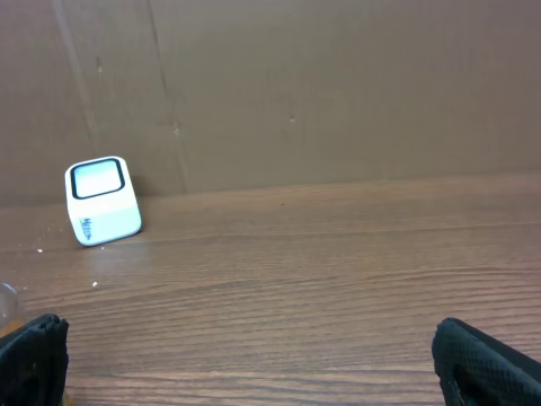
From where this photo was taken, how far away is the spot at pixel <352, 279> in mm? Number only.
=> 395
Find the depth of the spot at pixel <187, 315>. Report lengths in mm. Number only.
=> 364
Am I right that the spot at pixel <44, 226> is closer to the camera than the spot at pixel <389, 267>, or not?
=> no
Does the camera see the spot at pixel <284, 64> from a shorter distance than the spot at pixel <262, 181>?
=> yes
How much distance separates the camera from the spot at pixel <295, 187> in mm? Number only.
=> 623
distance from the spot at pixel <352, 279> to the spot at pixel <262, 181> in mm? Number only.
=> 284
